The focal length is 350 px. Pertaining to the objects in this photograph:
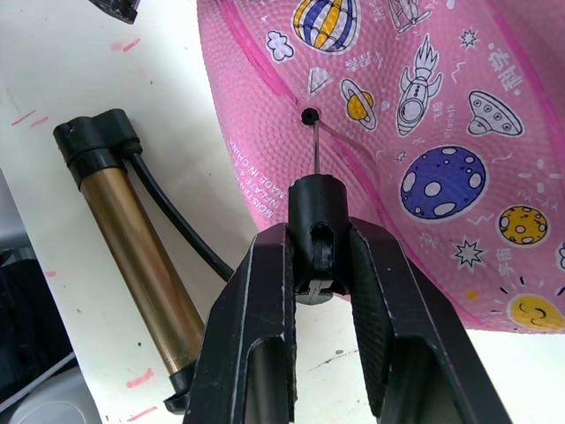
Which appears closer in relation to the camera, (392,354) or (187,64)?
(392,354)

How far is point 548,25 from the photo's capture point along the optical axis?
8.8 cm

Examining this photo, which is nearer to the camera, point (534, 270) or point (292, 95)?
point (534, 270)

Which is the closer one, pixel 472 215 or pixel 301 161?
pixel 472 215

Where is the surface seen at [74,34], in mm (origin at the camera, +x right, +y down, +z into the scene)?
(-151, -126, 249)

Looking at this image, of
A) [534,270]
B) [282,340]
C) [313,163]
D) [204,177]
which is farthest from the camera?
[204,177]

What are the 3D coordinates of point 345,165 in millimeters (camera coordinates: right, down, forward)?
(22, -15, 121)

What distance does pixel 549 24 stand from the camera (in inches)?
3.47

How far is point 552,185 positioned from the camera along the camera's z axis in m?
0.088

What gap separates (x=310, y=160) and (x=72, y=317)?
0.211 m

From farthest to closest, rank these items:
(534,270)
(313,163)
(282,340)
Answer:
(313,163) → (534,270) → (282,340)

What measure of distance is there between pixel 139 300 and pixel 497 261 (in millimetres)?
176

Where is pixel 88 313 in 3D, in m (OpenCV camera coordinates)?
(-0.131, 0.071, 0.233)

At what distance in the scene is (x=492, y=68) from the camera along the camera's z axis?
0.097 metres

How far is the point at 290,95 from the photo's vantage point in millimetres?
121

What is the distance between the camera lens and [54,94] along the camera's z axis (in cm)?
25.0

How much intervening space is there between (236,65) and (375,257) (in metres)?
0.088

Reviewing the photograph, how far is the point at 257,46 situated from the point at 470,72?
0.069 metres

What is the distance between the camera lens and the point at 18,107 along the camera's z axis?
0.838 feet

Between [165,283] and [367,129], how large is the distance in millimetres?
142

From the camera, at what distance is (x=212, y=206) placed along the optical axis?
218mm

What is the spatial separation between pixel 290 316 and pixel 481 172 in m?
0.073

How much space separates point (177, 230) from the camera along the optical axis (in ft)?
0.727
